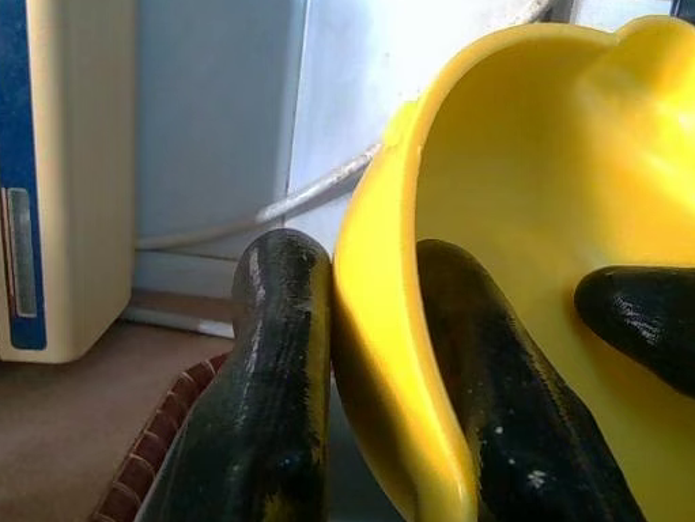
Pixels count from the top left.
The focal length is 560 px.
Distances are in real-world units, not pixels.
Q1. Between pixel (327,11) and pixel (425,18), what's the distance?
A1. around 7.2 centimeters

Q2. Between pixel (661,231) and pixel (302,364), what's the distance?
A2. around 13.1 centimeters

Q3. Between pixel (178,390) and pixel (663,238), what's the distance?
A3. around 27.0 centimeters

Q4. Pixel (178,390) or pixel (302,364), farther from camera?
A4. pixel (178,390)

